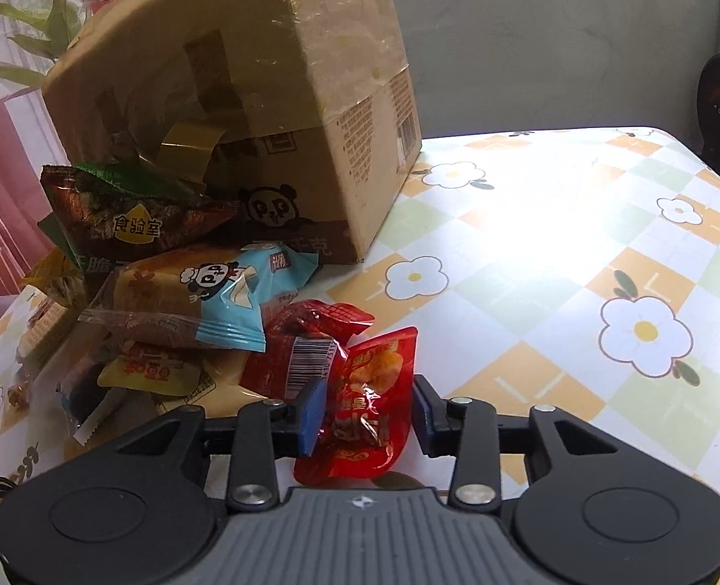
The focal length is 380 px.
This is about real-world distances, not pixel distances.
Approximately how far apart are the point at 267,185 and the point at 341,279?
7.7 cm

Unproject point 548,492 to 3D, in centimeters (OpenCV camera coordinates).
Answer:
(3.2, 3.4, 5.3)

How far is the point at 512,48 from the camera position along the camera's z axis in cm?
109.2

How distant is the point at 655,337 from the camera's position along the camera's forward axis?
0.150 meters

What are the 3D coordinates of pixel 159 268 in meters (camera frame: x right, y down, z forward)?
(-0.102, -0.013, 0.176)

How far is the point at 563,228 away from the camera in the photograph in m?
0.231

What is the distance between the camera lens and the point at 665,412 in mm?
121

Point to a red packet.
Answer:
(366,414)

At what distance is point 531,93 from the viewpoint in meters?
1.199

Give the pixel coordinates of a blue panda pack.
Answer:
[198,307]

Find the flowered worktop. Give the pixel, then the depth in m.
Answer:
(570,240), 0.220 m

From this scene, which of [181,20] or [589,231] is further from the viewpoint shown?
[589,231]

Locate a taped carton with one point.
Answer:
[243,93]

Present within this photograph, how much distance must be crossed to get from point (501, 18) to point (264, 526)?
148.7 cm

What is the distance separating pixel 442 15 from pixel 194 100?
1.272 metres

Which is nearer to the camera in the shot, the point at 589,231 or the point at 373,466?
the point at 373,466

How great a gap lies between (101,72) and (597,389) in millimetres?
358

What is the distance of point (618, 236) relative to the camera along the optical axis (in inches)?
8.29

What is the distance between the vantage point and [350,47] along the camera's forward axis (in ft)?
0.666

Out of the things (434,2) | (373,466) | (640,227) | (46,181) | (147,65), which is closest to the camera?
(373,466)

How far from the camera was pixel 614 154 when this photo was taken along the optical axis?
0.977ft
